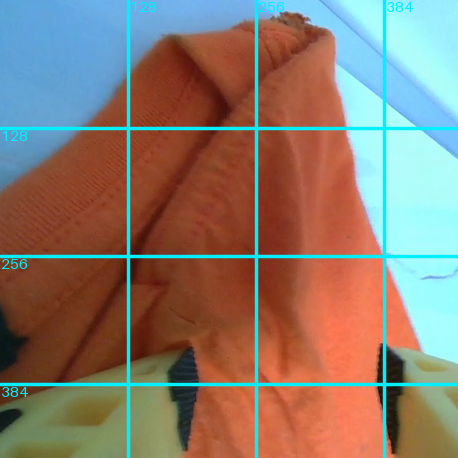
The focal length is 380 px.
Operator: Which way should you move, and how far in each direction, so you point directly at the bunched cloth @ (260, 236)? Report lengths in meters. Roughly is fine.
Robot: Left by 0.01 m, up by 0.03 m.
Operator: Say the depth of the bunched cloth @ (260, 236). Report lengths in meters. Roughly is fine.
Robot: 0.09 m.
